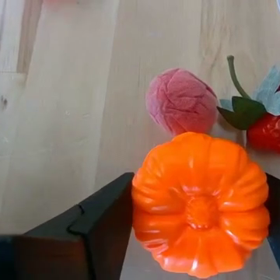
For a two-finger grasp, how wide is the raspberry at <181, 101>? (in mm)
36 mm.
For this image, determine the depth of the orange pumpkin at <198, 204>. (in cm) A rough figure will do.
9 cm.
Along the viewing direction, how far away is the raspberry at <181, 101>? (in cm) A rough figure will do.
11 cm.
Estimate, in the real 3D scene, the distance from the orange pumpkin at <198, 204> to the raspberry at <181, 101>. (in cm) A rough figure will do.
5 cm.
